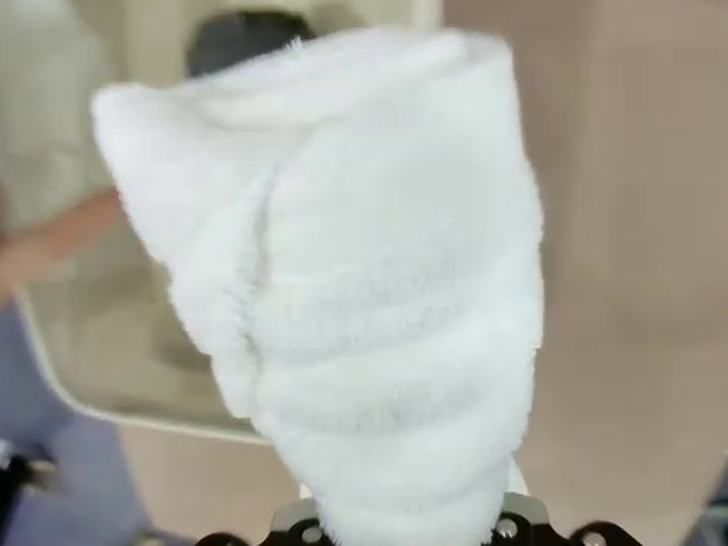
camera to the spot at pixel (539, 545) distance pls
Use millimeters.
99 millimeters
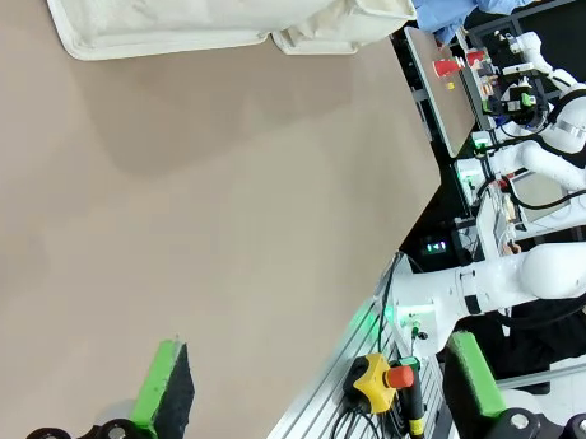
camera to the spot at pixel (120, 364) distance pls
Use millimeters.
259 millimeters
